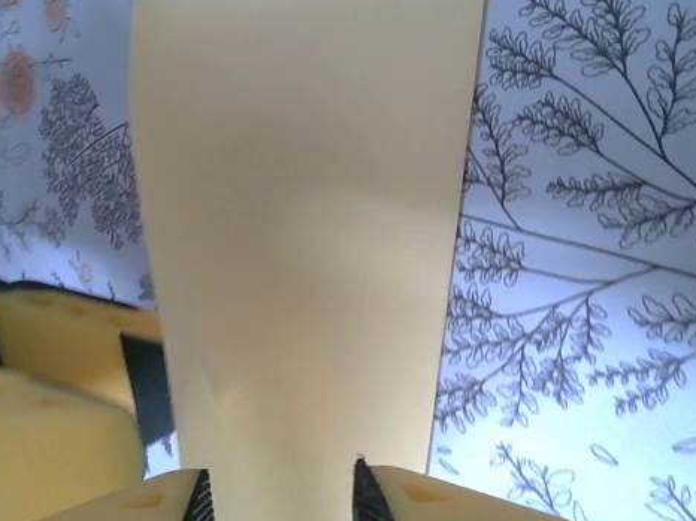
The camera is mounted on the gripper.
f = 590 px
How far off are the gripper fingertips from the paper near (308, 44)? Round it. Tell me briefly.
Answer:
Roughly 0.11 m.
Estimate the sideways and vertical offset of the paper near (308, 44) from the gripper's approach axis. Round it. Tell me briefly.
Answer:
Go 0.01 m right and 0.06 m up.
